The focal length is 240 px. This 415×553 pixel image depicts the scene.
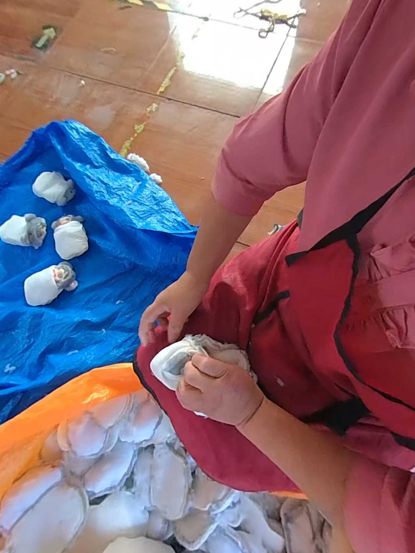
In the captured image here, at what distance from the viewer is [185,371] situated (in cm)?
33.5

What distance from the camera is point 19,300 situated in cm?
86.4

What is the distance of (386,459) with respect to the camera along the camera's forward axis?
341mm

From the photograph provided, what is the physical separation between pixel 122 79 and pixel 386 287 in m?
1.44

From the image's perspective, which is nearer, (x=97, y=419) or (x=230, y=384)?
(x=230, y=384)

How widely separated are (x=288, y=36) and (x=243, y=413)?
1.78m

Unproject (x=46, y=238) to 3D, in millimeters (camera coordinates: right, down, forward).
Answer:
(-624, -146, 934)

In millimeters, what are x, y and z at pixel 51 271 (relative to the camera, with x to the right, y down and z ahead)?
(-561, -19, 866)

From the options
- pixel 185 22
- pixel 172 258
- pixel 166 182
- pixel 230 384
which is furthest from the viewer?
pixel 185 22

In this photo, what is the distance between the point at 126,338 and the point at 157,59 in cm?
131.7

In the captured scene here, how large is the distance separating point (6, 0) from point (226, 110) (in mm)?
1254

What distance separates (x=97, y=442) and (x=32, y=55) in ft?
5.47

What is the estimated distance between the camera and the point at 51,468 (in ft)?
1.84

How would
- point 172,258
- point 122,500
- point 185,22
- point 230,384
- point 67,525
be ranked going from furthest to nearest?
1. point 185,22
2. point 172,258
3. point 122,500
4. point 67,525
5. point 230,384

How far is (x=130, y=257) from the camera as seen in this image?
2.817ft

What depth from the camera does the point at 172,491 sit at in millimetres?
574

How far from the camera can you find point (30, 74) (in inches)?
44.07

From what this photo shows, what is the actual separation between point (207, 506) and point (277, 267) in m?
0.54

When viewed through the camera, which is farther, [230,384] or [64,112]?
[64,112]

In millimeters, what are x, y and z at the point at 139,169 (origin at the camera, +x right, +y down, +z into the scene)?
(-285, -449, 1010)

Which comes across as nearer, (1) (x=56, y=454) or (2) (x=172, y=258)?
(1) (x=56, y=454)

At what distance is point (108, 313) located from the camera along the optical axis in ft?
2.80

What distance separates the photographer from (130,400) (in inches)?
23.72
